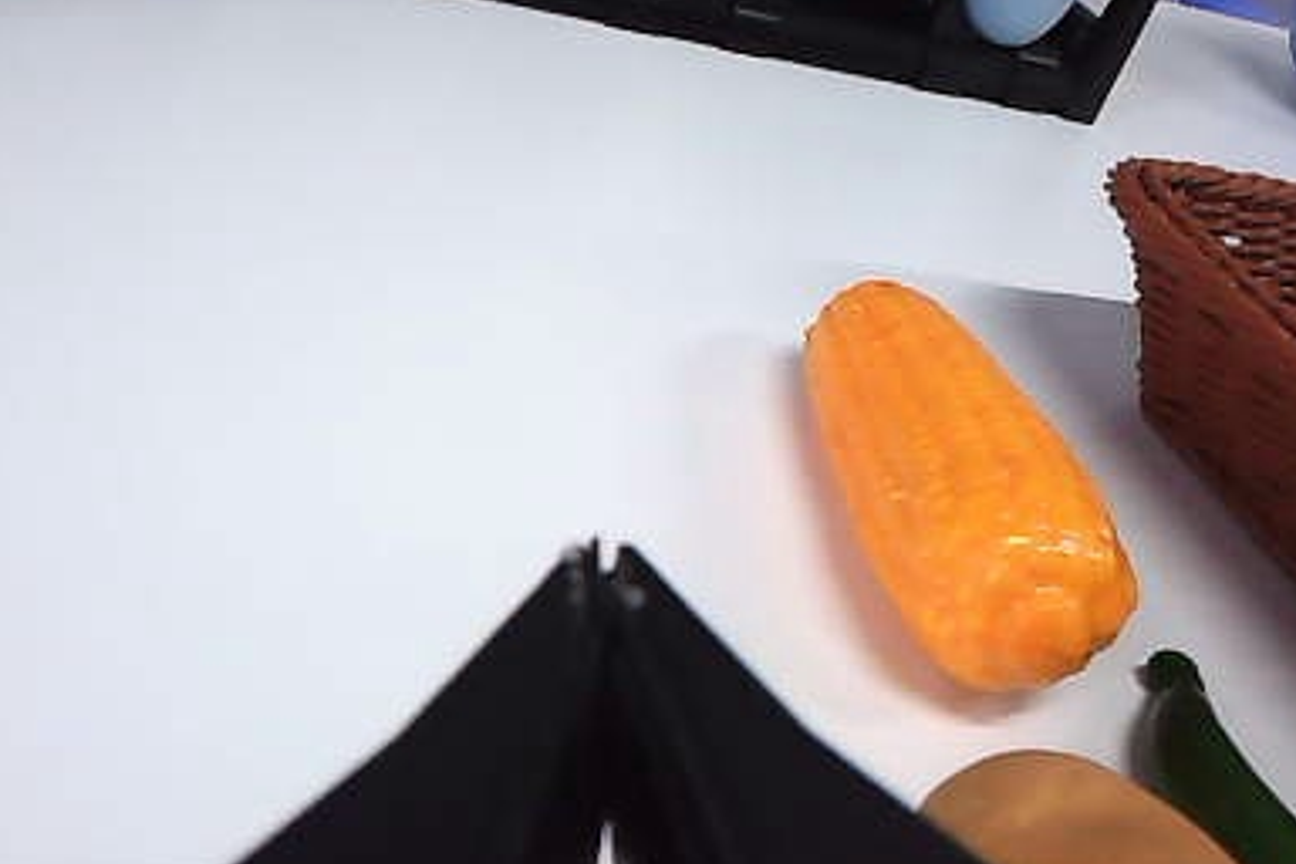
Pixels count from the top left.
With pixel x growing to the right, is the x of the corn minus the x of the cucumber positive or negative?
negative
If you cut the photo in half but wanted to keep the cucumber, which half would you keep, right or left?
right
